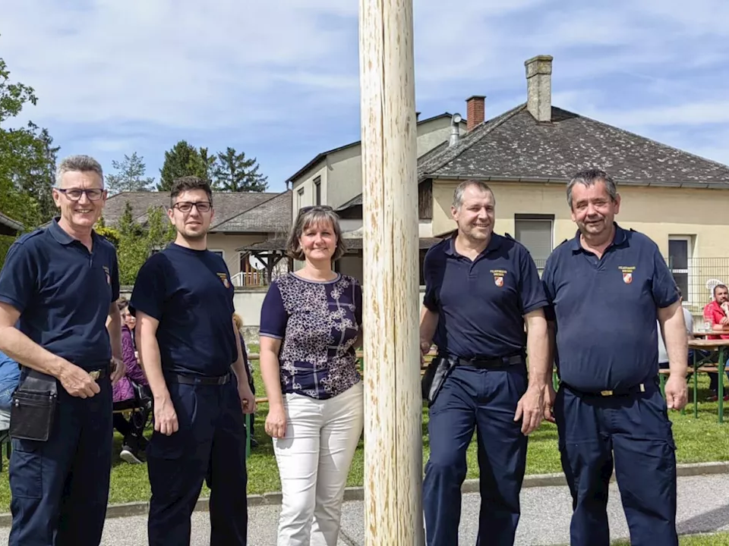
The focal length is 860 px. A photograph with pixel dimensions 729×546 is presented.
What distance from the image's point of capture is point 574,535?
420 centimetres

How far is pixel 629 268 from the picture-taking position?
4.08 metres

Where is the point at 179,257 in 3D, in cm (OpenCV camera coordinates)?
(-86, -7, 401)

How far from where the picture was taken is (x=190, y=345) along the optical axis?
3927mm

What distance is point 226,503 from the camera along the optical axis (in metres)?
4.09

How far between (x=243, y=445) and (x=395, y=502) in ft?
3.02

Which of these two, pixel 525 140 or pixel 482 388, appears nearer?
pixel 482 388

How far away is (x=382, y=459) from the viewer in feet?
11.5

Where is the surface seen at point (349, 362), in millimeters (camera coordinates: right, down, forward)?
(-69, 423, 4033)

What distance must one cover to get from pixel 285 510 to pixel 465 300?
1270 millimetres

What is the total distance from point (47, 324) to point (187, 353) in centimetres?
62

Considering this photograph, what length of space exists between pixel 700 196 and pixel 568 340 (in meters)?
22.1

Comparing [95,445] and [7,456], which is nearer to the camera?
[95,445]

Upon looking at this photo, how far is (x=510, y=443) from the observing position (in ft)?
13.1

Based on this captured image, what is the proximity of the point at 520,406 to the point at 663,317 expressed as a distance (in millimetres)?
846

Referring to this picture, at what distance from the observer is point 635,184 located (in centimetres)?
2379

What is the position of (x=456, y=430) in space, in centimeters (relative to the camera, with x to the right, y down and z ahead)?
(43, 74, 400)

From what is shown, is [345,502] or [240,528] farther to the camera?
[345,502]

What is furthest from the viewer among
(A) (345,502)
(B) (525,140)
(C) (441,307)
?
(B) (525,140)

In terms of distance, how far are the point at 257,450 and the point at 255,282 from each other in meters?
28.8

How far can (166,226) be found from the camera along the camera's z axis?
132 feet

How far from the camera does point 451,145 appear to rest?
1083 inches

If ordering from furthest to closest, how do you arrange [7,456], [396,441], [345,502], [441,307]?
[7,456]
[345,502]
[441,307]
[396,441]
